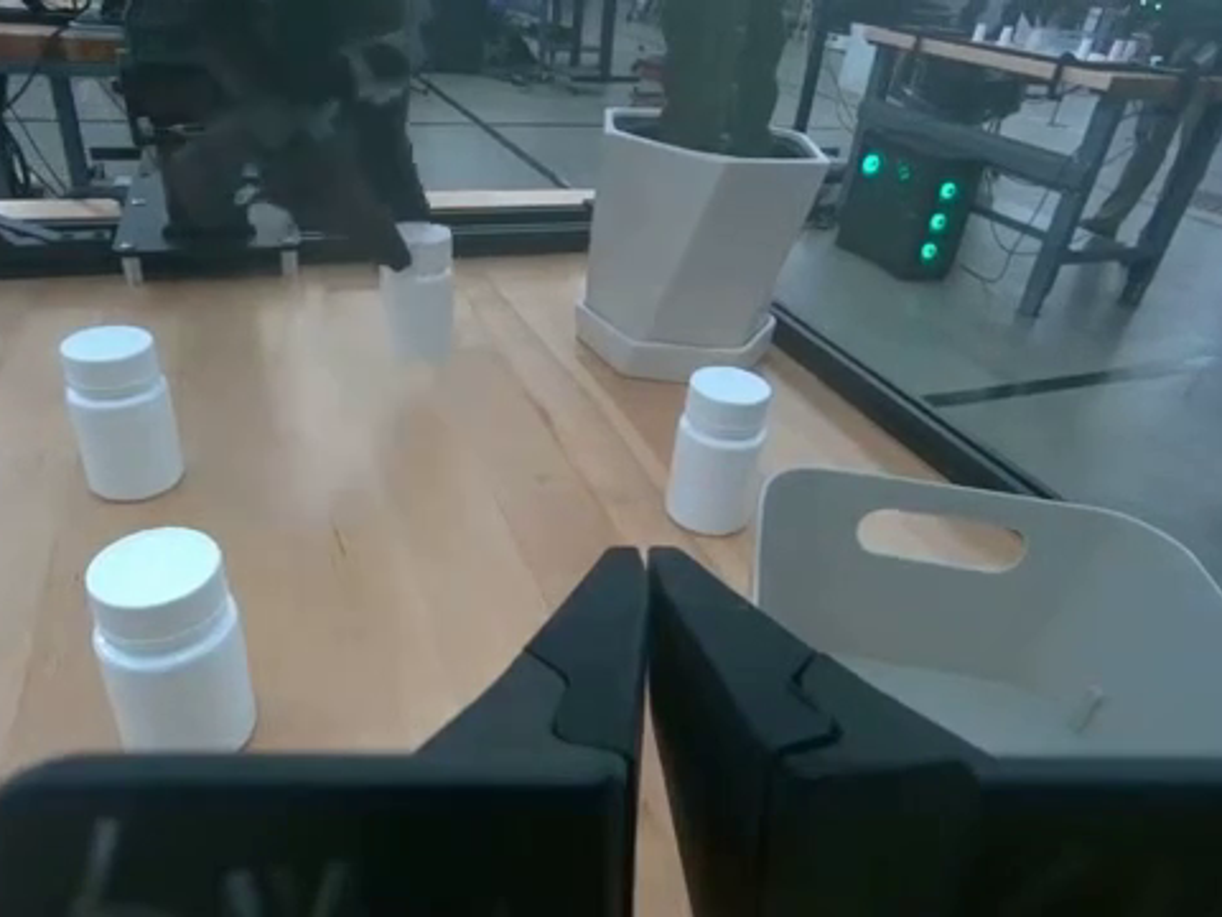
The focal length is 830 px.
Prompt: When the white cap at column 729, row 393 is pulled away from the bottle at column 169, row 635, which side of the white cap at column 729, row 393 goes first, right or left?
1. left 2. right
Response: 2

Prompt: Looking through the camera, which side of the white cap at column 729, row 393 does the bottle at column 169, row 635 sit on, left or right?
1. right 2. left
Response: 2

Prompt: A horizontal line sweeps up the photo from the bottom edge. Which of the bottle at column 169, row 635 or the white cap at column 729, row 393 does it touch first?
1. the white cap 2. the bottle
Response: 2

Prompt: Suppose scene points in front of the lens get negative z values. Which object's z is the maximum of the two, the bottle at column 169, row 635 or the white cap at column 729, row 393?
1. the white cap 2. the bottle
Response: 2

